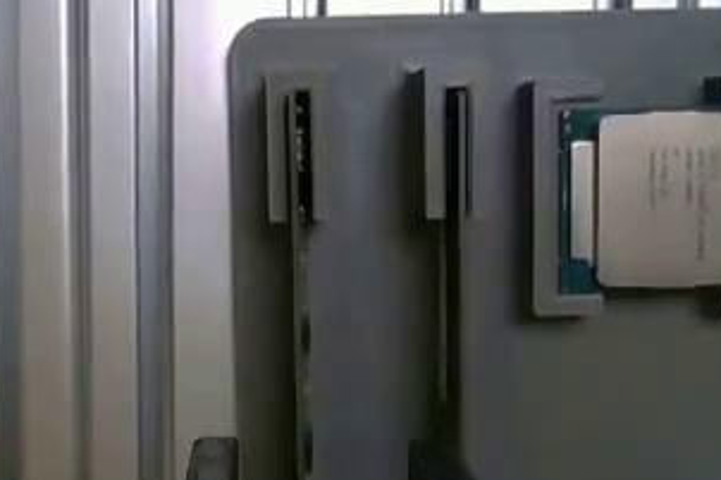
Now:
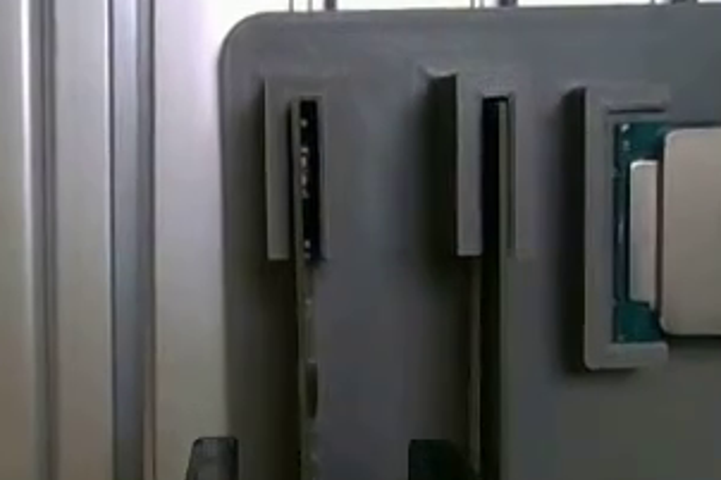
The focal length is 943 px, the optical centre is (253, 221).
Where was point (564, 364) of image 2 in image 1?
[516, 311]
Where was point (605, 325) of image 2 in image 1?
[551, 279]
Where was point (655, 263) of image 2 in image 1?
[592, 227]
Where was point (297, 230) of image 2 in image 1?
[293, 198]
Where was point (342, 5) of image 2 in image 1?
[331, 12]
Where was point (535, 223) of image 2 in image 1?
[494, 195]
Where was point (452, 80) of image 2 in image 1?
[421, 73]
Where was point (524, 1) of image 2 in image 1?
[484, 6]
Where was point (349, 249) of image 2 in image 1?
[338, 218]
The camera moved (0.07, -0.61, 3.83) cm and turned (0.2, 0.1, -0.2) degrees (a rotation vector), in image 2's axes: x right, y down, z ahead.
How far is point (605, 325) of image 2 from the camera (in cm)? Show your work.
Same point in image 1: (551, 279)
Lens distortion: small
Without the rotation = (551, 279) rotated by (-0.2, -0.1, 0.2) degrees = (549, 283)
Parallax in x = 549 - 605 = -56 px
Pixels from centre = 549 - 253 = 296 px
Depth = (focal length · move right - pixels from centre · move ahead) / parallax = (943 · 0.07 - 296 · 3.83) / (-56) = (66.01 - 1133.68) / (-56) = -1067.67 / (-56) = 19.1 cm
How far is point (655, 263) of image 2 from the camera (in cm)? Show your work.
Same point in image 1: (592, 227)
Lens distortion: small
Without the rotation = (592, 227) rotated by (-0.2, -0.1, 0.2) degrees = (590, 231)
Parallax in x = 590 - 655 = -65 px
Pixels from centre = 590 - 253 = 337 px
Depth = (focal length · move right - pixels from centre · move ahead) / parallax = (943 · 0.07 - 337 · 3.83) / (-65) = (66.01 - 1290.71) / (-65) = -1224.7 / (-65) = 18.8 cm
